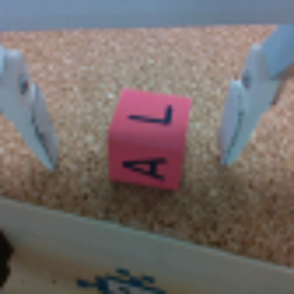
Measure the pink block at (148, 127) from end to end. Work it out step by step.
Real span ≈ 4.3 cm
Opposite edges: (139, 184), (154, 97)
Span in the image = √((154 − 139)² + (184 − 97)²) = 88 px
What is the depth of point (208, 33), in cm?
27.6
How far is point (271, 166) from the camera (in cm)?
20.1
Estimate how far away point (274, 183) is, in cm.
19.4
